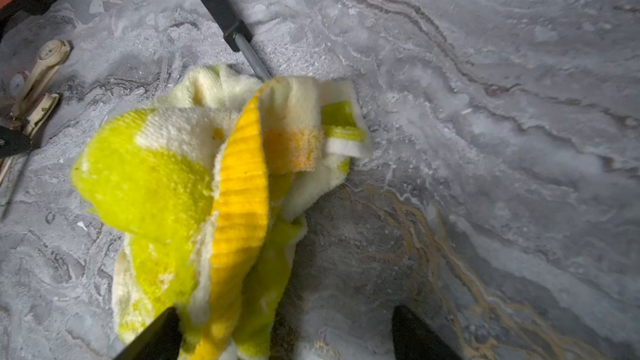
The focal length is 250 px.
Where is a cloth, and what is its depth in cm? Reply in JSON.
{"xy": [204, 172], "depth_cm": 9.9}
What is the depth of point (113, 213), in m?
0.104
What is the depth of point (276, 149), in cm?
11.4
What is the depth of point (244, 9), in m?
0.207
